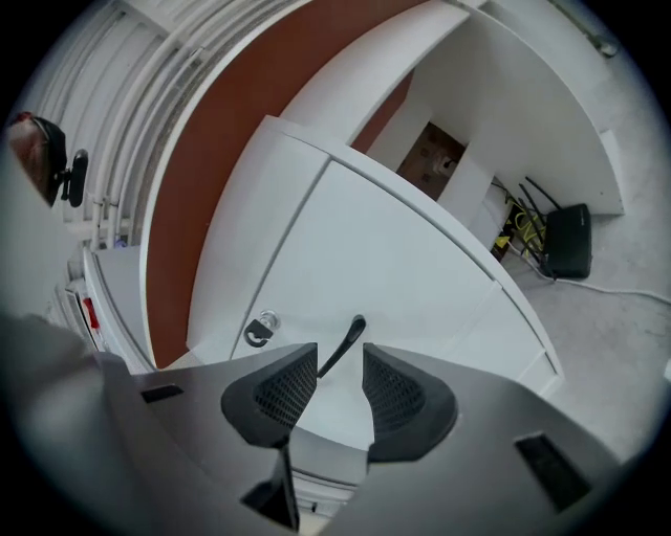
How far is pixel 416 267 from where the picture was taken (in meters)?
0.110

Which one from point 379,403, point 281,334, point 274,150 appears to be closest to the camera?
point 379,403

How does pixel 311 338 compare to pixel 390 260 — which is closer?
pixel 390 260

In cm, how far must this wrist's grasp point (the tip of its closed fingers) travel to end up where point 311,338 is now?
3.4

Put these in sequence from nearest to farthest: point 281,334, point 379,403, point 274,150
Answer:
point 379,403
point 274,150
point 281,334

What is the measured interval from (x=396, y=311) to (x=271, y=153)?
0.539 ft

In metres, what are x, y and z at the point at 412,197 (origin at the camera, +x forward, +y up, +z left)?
(0.101, 0.050, -0.054)

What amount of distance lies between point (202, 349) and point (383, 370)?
0.233m

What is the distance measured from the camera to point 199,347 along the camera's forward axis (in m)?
0.164

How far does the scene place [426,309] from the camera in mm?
114

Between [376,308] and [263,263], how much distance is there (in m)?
0.100

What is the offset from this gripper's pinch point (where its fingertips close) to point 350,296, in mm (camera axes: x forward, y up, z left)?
(15, 30, -18)

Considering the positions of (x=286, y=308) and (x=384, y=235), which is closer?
(x=384, y=235)

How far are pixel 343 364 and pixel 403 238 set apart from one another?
0.407ft

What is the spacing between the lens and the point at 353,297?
122 millimetres

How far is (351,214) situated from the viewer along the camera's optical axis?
11.1cm

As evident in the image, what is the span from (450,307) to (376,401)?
9.1cm

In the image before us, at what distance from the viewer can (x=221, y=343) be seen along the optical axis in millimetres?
155

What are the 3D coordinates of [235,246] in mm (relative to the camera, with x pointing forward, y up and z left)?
(127, 19, 91)

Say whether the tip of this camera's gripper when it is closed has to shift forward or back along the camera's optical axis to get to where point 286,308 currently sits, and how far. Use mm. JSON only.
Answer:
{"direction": "forward", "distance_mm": 26}

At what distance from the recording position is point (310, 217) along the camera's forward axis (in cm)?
11.6

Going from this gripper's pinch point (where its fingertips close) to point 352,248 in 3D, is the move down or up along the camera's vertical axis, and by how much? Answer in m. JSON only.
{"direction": "up", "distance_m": 0.067}

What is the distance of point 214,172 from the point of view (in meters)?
0.101

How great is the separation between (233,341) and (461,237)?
0.244 m

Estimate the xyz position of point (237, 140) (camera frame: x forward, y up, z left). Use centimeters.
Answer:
(9.9, 10.7, 8.4)

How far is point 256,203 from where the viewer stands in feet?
0.386

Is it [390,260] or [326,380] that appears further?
[326,380]
